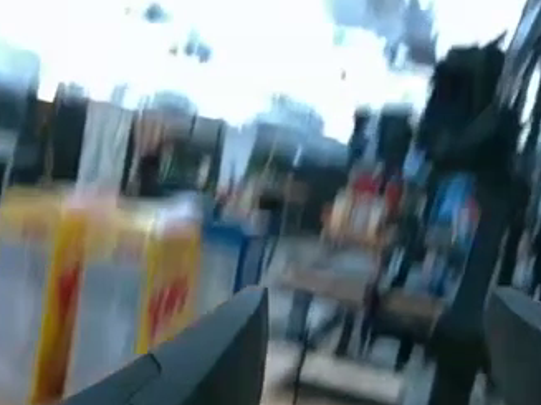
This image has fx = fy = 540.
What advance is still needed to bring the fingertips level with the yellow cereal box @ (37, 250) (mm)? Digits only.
183
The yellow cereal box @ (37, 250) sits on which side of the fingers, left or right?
left
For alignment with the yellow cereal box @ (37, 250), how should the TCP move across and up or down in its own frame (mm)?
182 left, 65 down
